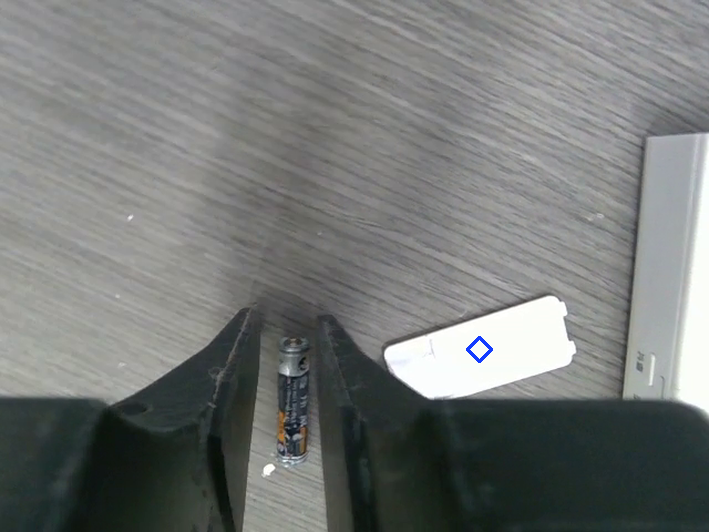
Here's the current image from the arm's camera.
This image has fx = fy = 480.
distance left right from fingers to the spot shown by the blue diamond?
right: 0.061 m
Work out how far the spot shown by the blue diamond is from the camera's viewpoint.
0.150 m
